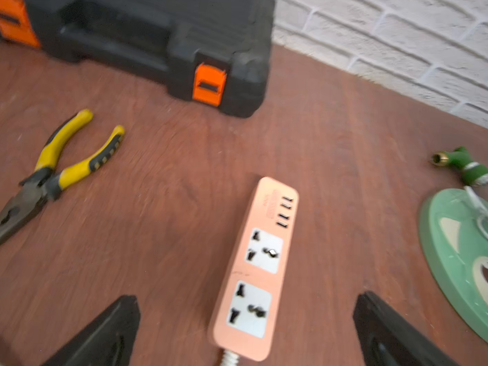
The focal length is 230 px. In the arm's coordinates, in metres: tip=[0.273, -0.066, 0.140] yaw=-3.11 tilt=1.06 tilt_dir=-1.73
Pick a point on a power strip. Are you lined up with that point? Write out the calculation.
Power strip: at (240, 330)
Where the gripper would land if lowered straight down: (200, 311)
Error right in the image: about 0.030 m
Error up in the image: about -0.013 m
Image right, in the arm's axes = (cos(yaw), sin(yaw)) = (cos(-3.11), sin(-3.11)) = (-1.000, -0.032)
Image up, in the arm's axes = (-sin(yaw), cos(yaw)) = (0.032, -1.000)
Move = error right * image right + error up * image up = 0.030 * (-1.000, -0.032) + (-0.013) * (0.032, -1.000) = (-0.030, 0.012) m
Target = tip + move = (0.273, -0.066) + (-0.030, 0.012) = (0.243, -0.054) m
Length of the move = sqrt((-0.030)^2 + 0.012^2) = 0.032 m
Lined up (within 0.02 m)? 0.032 >= 0.02, so no
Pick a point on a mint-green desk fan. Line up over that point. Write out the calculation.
Mint-green desk fan: at (484, 246)
Where the gripper would land if lowered straight down: (200, 311)
Error right in the image: about 0.371 m
Error up in the image: about 0.074 m
Image right, in the arm's axes = (cos(yaw), sin(yaw)) = (cos(-3.11), sin(-3.11)) = (-1.000, -0.032)
Image up, in the arm's axes = (-sin(yaw), cos(yaw)) = (0.032, -1.000)
Move = error right * image right + error up * image up = 0.371 * (-1.000, -0.032) + 0.074 * (0.032, -1.000) = (-0.369, -0.086) m
Target = tip + move = (0.273, -0.066) + (-0.369, -0.086) = (-0.096, -0.152) m
Length of the move = sqrt((-0.369)^2 + (-0.086)^2) = 0.379 m
Already lined up (within 0.02 m)? 0.379 >= 0.02, so no
